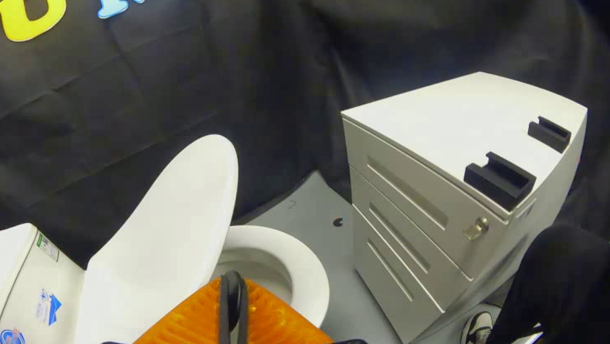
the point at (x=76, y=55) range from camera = 23.9 in.
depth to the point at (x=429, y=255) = 13.9 in.
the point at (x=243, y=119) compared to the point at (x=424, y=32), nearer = The point at (x=424, y=32).
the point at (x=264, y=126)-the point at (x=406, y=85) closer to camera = The point at (x=406, y=85).
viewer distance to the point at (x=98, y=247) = 35.2 in.
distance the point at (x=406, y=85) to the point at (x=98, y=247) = 57.1 in.
